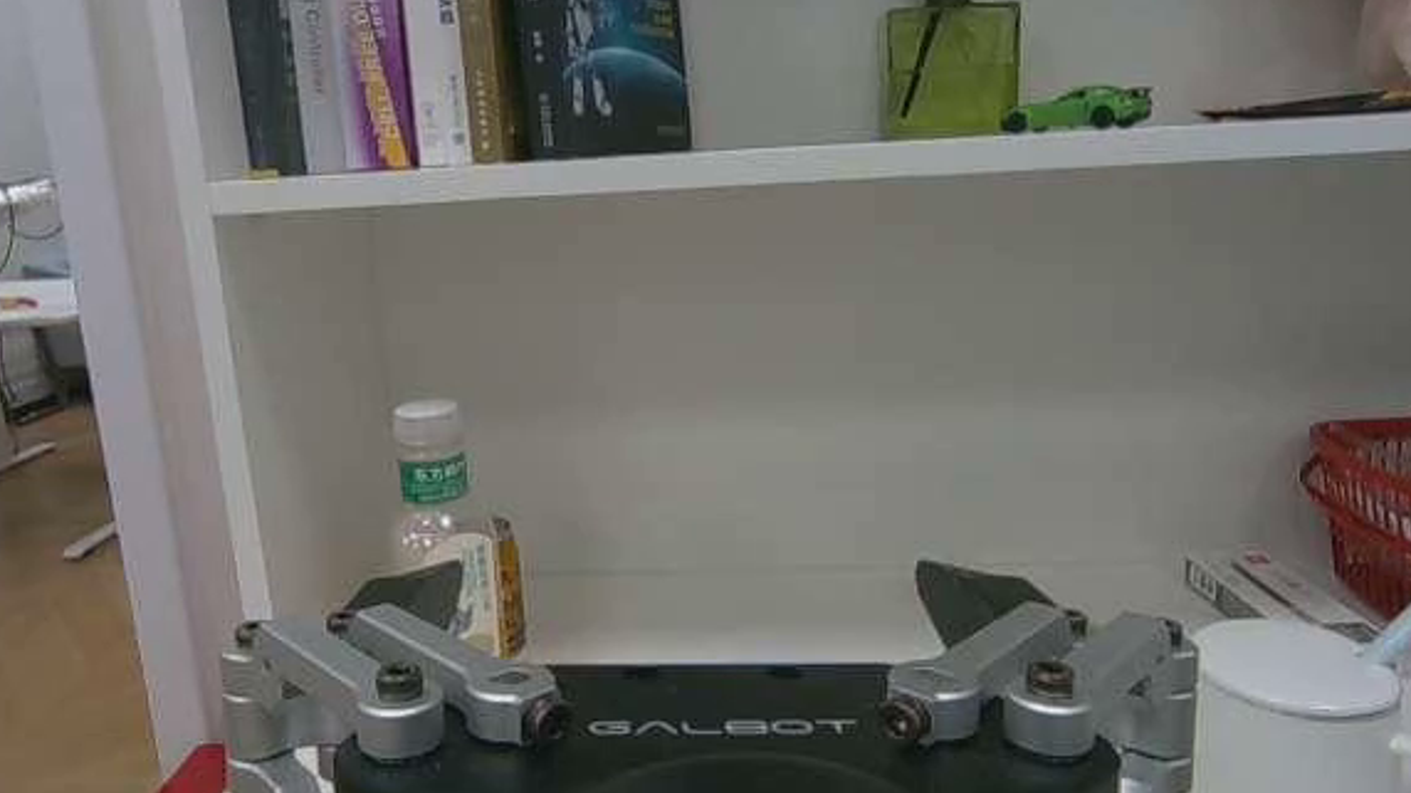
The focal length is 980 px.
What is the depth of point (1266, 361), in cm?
70.5
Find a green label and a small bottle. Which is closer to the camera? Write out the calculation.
Green label: at (436, 480), depth: about 55.4 cm
Small bottle: at (969, 85), depth: about 64.4 cm
Depths: 55.4 < 64.4
Closer: green label
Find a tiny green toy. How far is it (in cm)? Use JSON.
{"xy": [1095, 102], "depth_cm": 41.7}
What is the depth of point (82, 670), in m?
2.120
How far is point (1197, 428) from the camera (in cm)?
71.8
